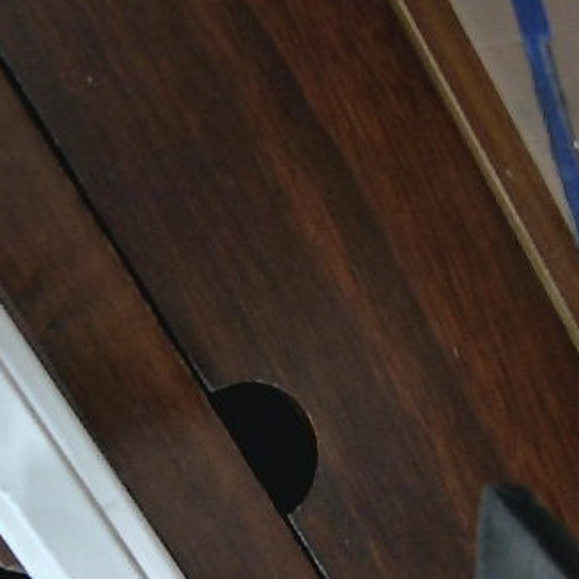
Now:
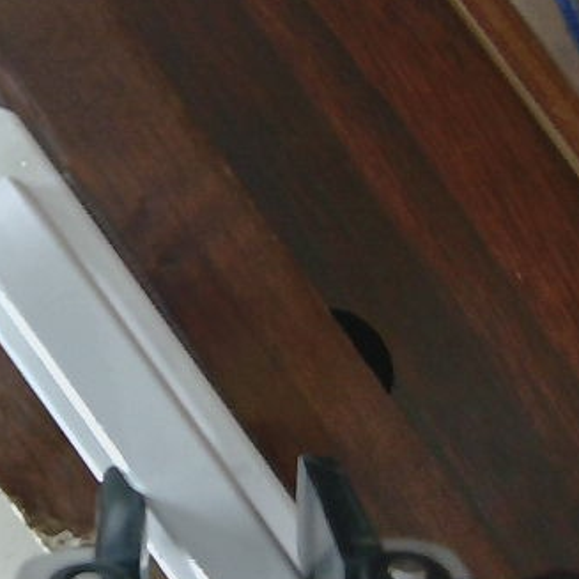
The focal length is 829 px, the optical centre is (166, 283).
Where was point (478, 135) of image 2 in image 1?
[428, 193]
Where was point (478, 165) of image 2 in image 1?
[425, 227]
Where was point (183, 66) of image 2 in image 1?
[106, 79]
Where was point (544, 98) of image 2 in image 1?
[497, 157]
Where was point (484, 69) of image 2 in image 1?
[439, 119]
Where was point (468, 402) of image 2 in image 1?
[393, 489]
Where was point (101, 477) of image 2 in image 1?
moved
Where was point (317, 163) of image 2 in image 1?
[254, 212]
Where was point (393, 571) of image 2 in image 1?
on the gripper
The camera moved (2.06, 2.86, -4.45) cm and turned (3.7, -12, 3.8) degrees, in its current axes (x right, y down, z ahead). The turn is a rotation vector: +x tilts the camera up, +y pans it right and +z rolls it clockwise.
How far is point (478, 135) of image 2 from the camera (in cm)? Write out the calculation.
In image 1: (428, 193)
Lens distortion: small
Corrected for the turn = (428, 193) rotated by (-3.7, 12, -3.8) degrees = (628, 216)
Shift in x = 628 - 478 = 150 px
Pixels from centre = 628 - 166 = 462 px
Depth = (focal length * move right - pixels from centre * move ahead) / shift = (829 * 2.06 - 462 * (-4.45)) / 150 = (1707.74 - (-2055.9)) / 150 = 3763.64 / 150 = 25.1 cm
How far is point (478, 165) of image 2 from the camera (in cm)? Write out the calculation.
In image 1: (425, 227)
Lens distortion: small
Corrected for the turn = (425, 227) rotated by (-3.7, 12, -3.8) degrees = (628, 253)
Shift in x = 628 - 478 = 150 px
Pixels from centre = 628 - 166 = 462 px
Depth = (focal length * move right - pixels from centre * move ahead) / shift = (829 * 2.06 - 462 * (-4.45)) / 150 = (1707.74 - (-2055.9)) / 150 = 3763.64 / 150 = 25.1 cm
